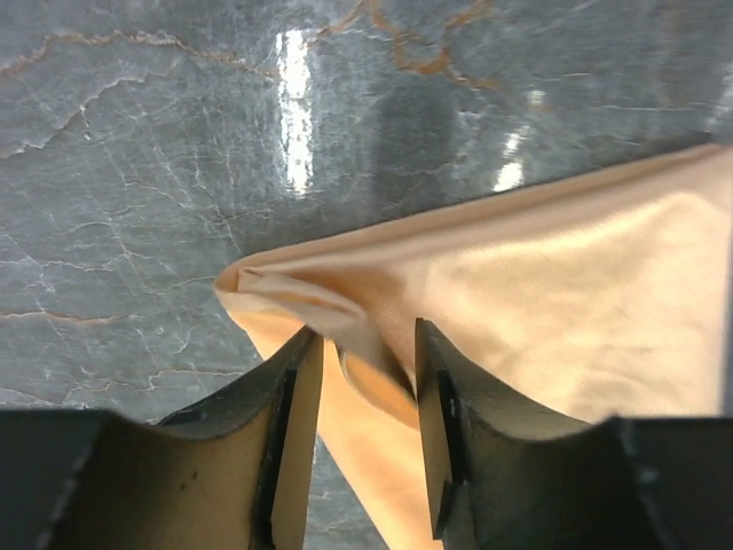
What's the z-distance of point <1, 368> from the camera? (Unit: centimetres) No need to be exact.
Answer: 22 centimetres
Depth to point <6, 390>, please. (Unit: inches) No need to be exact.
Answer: 9 inches
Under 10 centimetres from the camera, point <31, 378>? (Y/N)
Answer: N
